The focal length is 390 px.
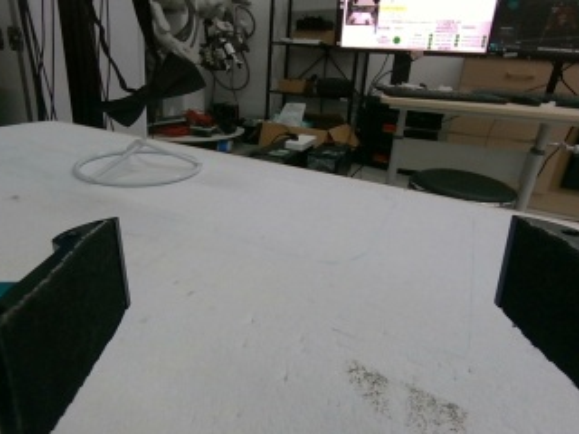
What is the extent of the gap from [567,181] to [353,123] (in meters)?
1.42

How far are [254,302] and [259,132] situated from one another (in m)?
2.90

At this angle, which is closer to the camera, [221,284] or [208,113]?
[221,284]

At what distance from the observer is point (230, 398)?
16.2cm

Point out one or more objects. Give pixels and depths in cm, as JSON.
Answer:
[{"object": "lit screen", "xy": [418, 22], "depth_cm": 159.5}]

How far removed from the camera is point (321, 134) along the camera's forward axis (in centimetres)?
259.4

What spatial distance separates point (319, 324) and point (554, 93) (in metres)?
1.94

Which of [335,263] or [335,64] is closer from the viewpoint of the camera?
[335,263]

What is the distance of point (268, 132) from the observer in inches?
110.02

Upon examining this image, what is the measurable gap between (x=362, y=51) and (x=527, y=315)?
177.1 cm

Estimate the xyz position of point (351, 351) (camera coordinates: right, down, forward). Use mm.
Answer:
(30, 66, 195)

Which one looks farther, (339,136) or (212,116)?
(212,116)

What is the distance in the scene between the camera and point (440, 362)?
193 mm

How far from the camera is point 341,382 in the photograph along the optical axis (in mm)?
176

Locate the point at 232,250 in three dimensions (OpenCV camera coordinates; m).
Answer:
(-0.041, 0.024, 0.279)

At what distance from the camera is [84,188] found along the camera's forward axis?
0.37m

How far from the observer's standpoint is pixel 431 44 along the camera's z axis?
162.5 centimetres

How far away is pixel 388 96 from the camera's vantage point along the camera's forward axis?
1446 mm
